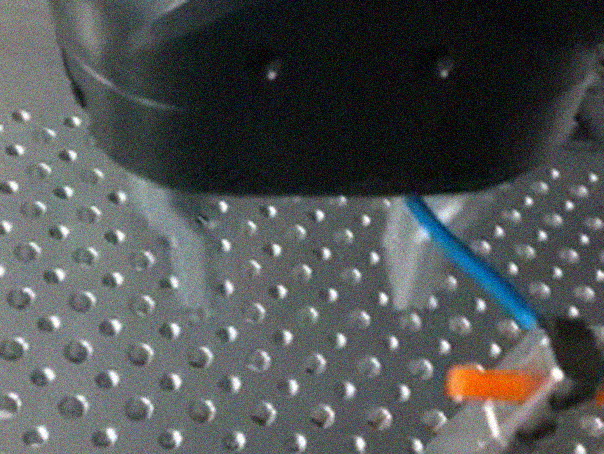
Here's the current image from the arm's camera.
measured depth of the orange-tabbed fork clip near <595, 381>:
0.07 m
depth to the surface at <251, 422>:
0.25 m
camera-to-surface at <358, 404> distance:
0.26 m
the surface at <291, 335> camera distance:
0.27 m
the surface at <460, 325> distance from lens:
0.30 m
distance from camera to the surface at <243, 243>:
0.29 m
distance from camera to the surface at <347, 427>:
0.25 m
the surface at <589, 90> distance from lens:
0.43 m
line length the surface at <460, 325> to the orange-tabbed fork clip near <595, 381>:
0.23 m
